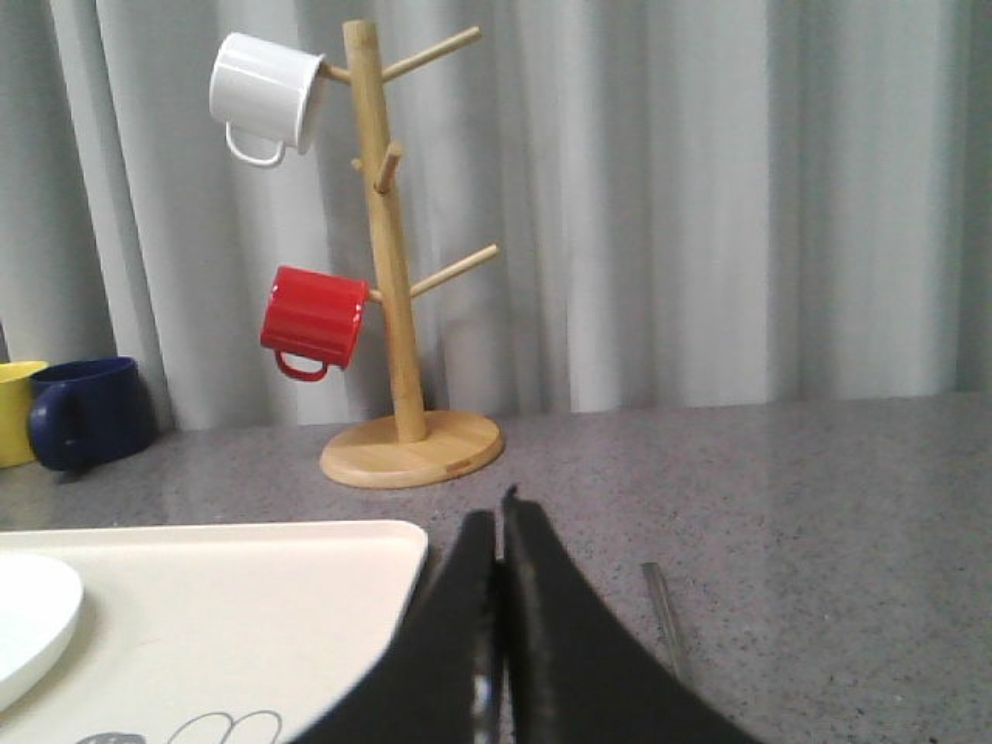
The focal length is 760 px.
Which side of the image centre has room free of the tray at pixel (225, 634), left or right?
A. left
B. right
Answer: B.
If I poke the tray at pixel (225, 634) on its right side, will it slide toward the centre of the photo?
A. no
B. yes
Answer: A.
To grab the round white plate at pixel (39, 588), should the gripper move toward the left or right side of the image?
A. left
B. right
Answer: A.
